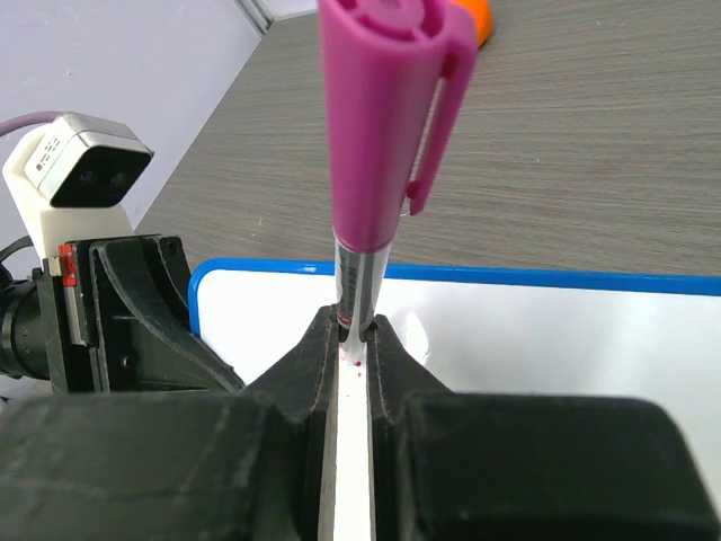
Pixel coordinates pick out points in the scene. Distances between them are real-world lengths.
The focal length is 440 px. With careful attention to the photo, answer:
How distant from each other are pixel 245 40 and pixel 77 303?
695mm

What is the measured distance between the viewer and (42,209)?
8.15 inches

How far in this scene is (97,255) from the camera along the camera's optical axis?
21.2 cm

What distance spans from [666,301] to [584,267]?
170 millimetres

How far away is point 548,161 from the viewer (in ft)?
1.17

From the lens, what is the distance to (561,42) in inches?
16.09

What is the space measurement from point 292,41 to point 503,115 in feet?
1.35

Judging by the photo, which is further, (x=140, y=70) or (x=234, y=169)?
(x=140, y=70)

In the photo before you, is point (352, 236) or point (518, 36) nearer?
point (352, 236)

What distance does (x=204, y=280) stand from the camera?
0.22 meters

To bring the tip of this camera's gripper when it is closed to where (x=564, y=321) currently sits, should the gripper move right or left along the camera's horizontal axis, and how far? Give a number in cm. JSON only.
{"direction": "right", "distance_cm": 7.5}

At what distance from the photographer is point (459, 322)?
173mm

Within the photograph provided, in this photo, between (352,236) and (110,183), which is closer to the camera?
(352,236)

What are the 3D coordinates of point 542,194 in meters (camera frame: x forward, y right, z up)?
(0.345, 0.141, 0.059)

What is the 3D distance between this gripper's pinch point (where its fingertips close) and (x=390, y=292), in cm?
3.7

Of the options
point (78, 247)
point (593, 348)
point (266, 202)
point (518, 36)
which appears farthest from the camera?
point (266, 202)

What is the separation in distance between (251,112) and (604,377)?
1.929 feet

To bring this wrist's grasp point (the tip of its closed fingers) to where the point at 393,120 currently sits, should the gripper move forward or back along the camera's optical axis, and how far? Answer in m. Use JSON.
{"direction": "back", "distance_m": 0.091}

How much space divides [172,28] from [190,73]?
66mm

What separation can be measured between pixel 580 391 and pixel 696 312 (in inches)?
1.79

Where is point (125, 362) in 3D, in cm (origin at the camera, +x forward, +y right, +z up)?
(22.0, -11.9, -4.6)

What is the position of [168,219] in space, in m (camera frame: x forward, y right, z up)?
(0.594, -0.262, 0.069)

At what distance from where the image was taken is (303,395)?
7.9 centimetres

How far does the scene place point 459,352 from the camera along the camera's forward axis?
0.574 feet

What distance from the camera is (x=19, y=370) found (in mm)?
238

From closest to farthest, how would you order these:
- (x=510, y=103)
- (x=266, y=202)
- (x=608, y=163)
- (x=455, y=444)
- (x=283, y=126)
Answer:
(x=455, y=444) < (x=608, y=163) < (x=510, y=103) < (x=266, y=202) < (x=283, y=126)

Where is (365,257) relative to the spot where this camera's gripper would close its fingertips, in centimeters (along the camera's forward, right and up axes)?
(-5.6, 0.4, 2.1)
